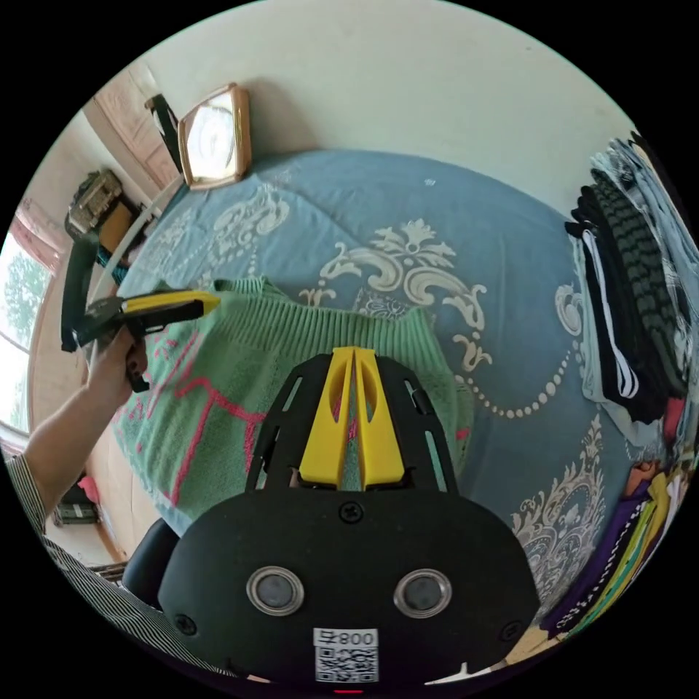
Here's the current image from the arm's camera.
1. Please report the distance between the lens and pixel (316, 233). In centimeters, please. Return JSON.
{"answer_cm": 36.7}
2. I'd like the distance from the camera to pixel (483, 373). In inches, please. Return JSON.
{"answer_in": 10.2}
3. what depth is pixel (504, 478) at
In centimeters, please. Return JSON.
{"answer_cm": 21.0}
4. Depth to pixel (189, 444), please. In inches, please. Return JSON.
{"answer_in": 8.5}
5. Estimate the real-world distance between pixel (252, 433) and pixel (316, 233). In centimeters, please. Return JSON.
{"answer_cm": 37.6}
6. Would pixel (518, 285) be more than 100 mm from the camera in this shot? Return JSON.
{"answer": true}
